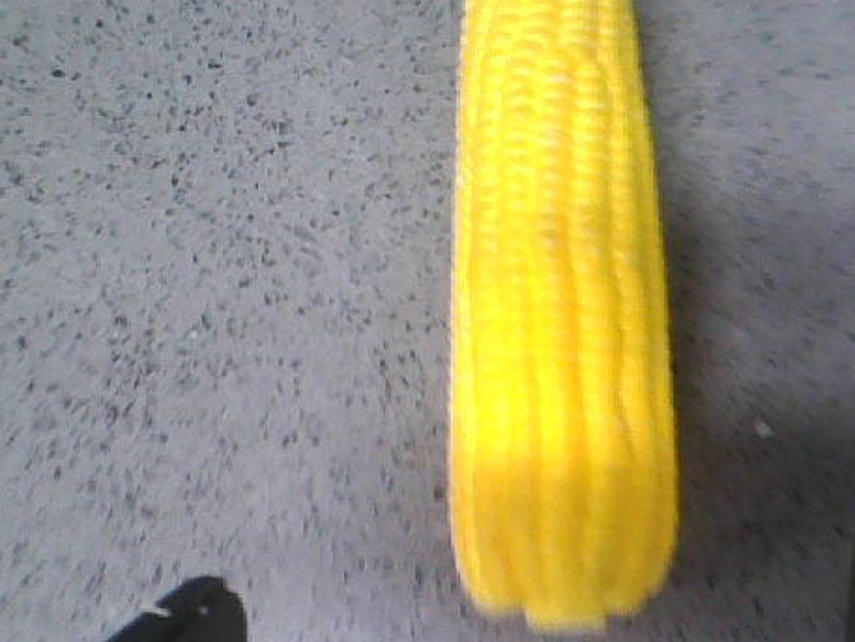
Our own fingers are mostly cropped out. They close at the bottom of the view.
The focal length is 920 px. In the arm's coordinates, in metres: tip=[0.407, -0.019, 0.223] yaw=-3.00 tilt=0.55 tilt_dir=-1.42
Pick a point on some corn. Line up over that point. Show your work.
Corn: at (565, 496)
Spot straight below the gripper: (558, 611)
Gap right in the picture ≈ 0.002 m
Gap up in the picture ≈ 0.023 m
Picture right, in the arm's axes = (cos(yaw), sin(yaw)) = (cos(-3.00), sin(-3.00)) = (-0.990, -0.141)
Picture up, in the arm's axes = (-sin(yaw), cos(yaw)) = (0.141, -0.990)
Move = gap right · picture right + gap up · picture up = 0.002 · (-0.990, -0.141) + 0.023 · (0.141, -0.990) = (0.001, -0.023) m
Goal = tip + move = (0.407, -0.019) + (0.001, -0.023) = (0.408, -0.042) m
Distance to move = √(0.001² + (-0.023)²) = 0.023 m
Lined up before moving (within 0.02 m)? 0.023 ≥ 0.02, so no
